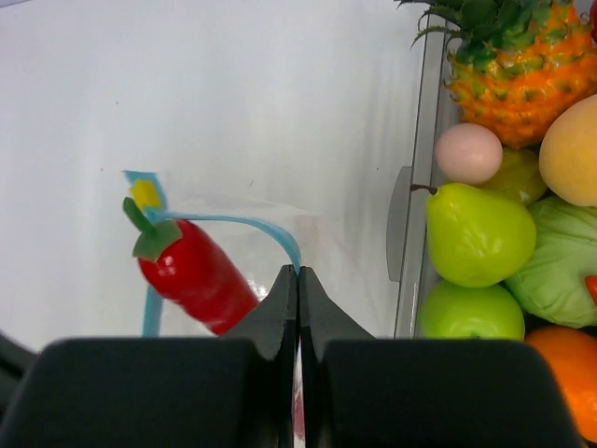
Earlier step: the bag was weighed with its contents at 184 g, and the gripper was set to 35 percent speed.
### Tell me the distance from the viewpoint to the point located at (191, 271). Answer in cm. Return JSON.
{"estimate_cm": 15.0}

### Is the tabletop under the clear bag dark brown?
No, the tabletop is white.

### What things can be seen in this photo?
There is a clear bag with a blue edge, a red pepper-like item with a green stem, a small pineapple, a green pear, a leafy green item, other round fruit-like items in a grey container, and the black gripper.

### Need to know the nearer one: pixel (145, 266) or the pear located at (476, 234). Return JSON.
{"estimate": "pixel (145, 266)"}

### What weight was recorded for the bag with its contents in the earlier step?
The recorded weight was 184 g.

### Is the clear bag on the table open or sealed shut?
The bag is open, with its blue-edged mouth held apart.

